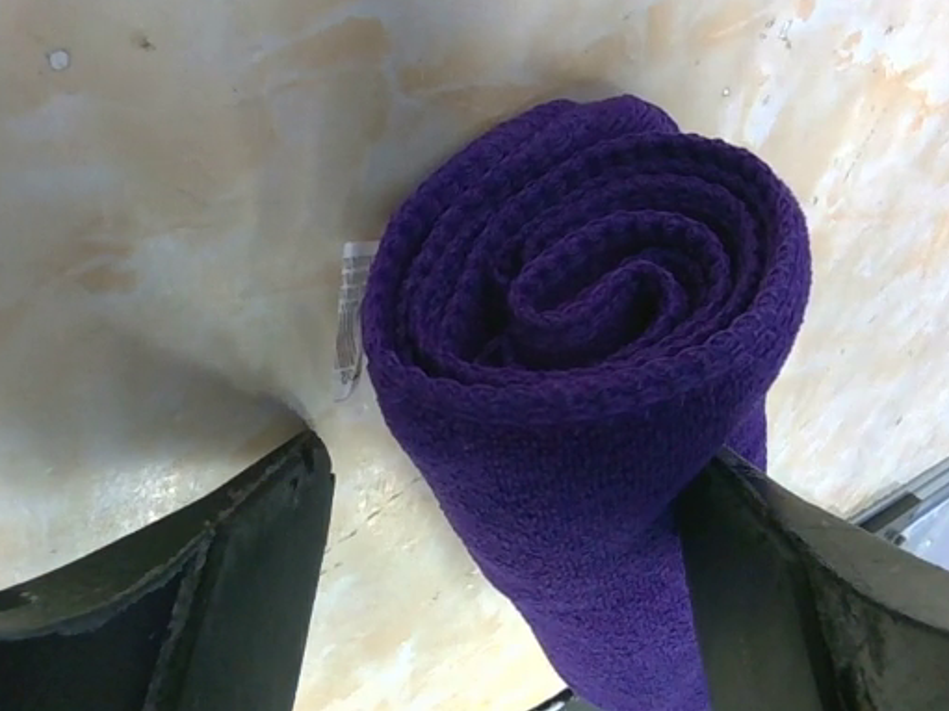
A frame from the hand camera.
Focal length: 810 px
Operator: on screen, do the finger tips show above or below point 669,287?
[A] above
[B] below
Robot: [B]
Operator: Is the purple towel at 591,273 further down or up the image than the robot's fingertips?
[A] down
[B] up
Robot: [B]
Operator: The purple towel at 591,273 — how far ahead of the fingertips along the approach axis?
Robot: 0.5 in
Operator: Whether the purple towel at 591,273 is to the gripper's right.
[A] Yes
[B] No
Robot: [A]
